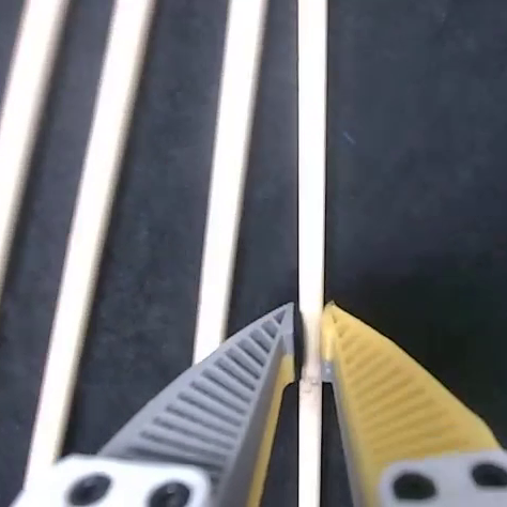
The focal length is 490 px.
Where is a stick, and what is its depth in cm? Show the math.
Pixel: (133, 10)
Edges: (69, 235), (103, 242)
Span in the image = sqrt((103 - 69)^2 + (242 - 235)^2) = 35 px
Real span: about 1.0 cm
Depth = focal length * real span / span in the image = 490 * 1.0 / 35 = 14.0 cm
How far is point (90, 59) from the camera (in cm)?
13.4
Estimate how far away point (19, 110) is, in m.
0.14
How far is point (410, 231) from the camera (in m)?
0.14
